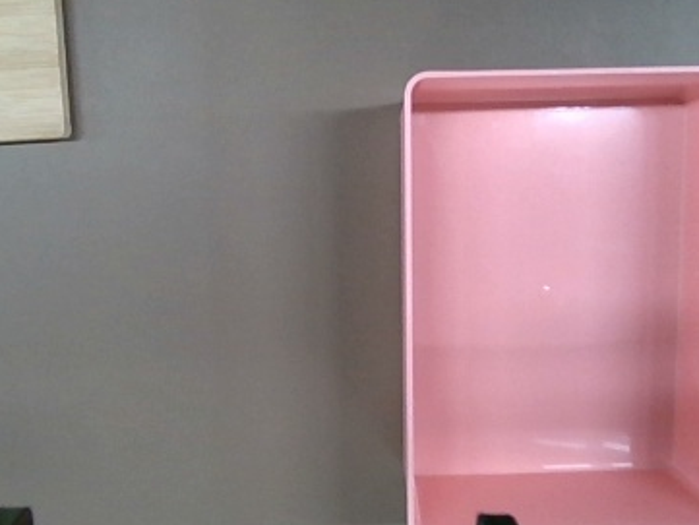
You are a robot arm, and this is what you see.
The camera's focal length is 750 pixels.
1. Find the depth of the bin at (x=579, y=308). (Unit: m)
approx. 0.603 m
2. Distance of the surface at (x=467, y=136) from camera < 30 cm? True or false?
false
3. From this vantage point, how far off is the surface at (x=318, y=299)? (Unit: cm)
approx. 59.3 cm
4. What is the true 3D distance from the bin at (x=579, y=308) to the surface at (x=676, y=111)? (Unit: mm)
approx. 169 mm
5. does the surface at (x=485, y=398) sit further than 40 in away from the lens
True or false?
false
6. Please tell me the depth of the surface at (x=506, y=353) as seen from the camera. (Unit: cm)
approx. 60.5 cm
